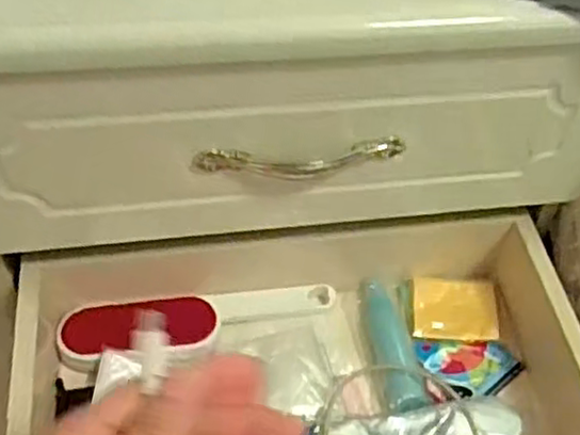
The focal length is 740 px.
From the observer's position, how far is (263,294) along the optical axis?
26.02 inches

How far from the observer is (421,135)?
0.562 meters

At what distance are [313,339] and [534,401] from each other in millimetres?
192

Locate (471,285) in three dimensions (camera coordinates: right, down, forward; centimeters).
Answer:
(16.7, 6.2, 67.2)

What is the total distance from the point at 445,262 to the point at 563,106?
19.9cm

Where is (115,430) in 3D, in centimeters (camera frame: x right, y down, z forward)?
(-6.1, 7.4, 26.1)

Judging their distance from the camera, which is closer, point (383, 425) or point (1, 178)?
point (1, 178)

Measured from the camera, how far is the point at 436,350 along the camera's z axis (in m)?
0.643

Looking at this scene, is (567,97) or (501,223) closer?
(567,97)

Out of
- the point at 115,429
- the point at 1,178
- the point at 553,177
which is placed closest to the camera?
the point at 115,429

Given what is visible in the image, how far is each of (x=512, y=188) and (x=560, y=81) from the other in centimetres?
10.6

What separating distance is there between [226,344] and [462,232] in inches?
9.05

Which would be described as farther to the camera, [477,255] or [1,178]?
[477,255]

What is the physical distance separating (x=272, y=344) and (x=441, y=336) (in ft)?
0.496

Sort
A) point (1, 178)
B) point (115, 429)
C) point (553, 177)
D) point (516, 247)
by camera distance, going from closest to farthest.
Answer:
1. point (115, 429)
2. point (1, 178)
3. point (553, 177)
4. point (516, 247)

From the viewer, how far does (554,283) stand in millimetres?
591

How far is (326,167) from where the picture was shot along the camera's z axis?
0.537m

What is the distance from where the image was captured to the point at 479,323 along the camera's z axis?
2.153ft

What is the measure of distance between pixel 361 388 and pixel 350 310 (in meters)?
0.076

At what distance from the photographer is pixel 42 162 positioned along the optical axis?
0.496 metres

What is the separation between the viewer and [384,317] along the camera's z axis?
2.116 ft

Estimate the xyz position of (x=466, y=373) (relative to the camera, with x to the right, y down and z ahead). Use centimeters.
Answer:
(15.2, 13.5, 63.1)

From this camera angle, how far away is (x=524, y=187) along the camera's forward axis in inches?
22.94
